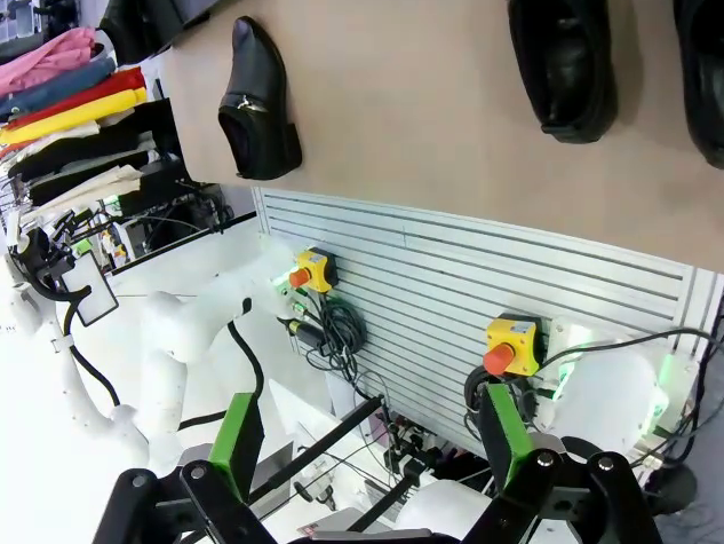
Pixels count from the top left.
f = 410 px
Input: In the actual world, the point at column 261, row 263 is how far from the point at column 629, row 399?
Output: 32.5 in.
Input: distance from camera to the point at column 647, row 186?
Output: 12.1 in.
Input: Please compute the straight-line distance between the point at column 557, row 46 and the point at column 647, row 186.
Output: 5.8 in.
